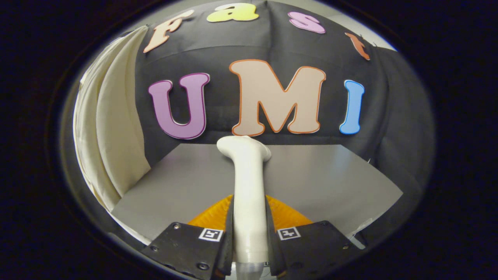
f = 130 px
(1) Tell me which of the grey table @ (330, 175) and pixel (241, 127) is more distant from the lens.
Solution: When the grey table @ (330, 175) and pixel (241, 127) are compared by camera distance, the farther is pixel (241, 127).
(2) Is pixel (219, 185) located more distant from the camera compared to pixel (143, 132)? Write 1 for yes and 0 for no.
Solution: 0
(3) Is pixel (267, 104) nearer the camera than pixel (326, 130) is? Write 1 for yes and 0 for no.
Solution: 1
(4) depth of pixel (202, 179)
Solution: The depth at pixel (202, 179) is 209 millimetres.
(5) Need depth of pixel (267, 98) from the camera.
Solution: The camera is separated from pixel (267, 98) by 414 millimetres.
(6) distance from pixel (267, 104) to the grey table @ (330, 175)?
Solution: Pixel (267, 104) and the grey table @ (330, 175) are 329 millimetres apart.
